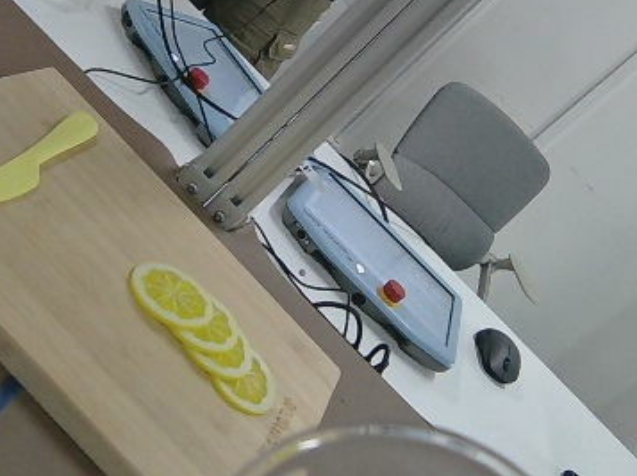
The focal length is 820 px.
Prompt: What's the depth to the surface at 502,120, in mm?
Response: 2141 millimeters

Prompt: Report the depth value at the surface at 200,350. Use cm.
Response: 52 centimeters

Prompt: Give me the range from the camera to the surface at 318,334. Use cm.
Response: 70 centimeters

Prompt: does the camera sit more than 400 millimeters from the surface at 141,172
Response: Yes

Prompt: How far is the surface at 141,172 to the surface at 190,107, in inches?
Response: 16 inches

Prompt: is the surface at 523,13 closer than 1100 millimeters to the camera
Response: No

